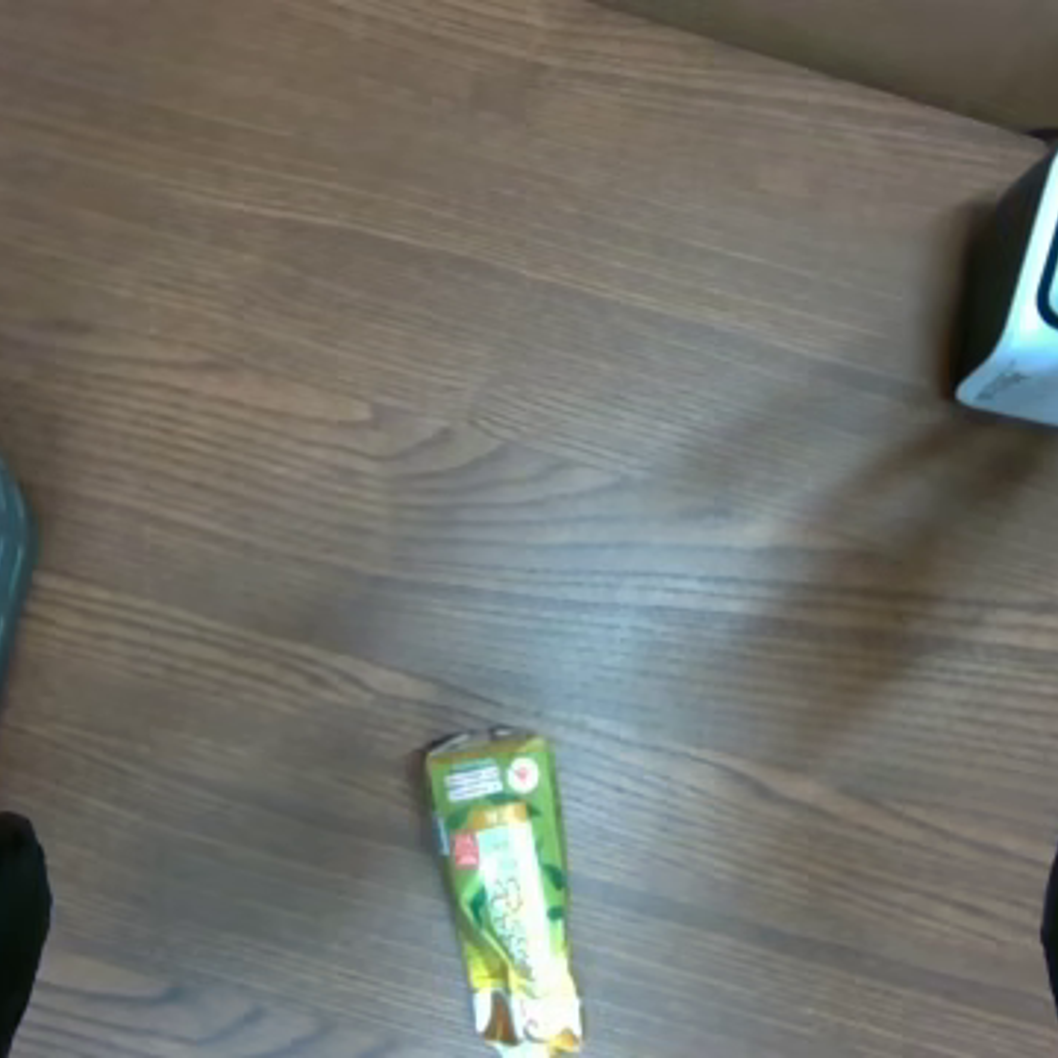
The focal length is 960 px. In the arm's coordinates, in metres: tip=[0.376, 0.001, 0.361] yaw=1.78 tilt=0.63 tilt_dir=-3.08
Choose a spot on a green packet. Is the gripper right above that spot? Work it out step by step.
Green packet: at (489, 765)
Going straight down, the gripper lands at: (444, 732)
Error right in the image ≈ 0.019 m
Error up in the image ≈ -0.013 m
Image right, in the arm's axes = (cos(yaw), sin(yaw)) = (cos(1.78), sin(1.78)) = (-0.208, 0.978)
Image up, in the arm's axes = (-sin(yaw), cos(yaw)) = (-0.978, -0.208)
Move = error right × image right + error up × image up = 0.019 × (-0.208, 0.978) + (-0.013) × (-0.978, -0.208) = (0.009, 0.021) m
New position = tip + move = (0.376, 0.001) + (0.009, 0.021) = (0.385, 0.022) m
Distance to move = √(0.009² + 0.021²) = 0.023 m
Lined up (within 0.02 m)? 0.023 ≥ 0.02, so no
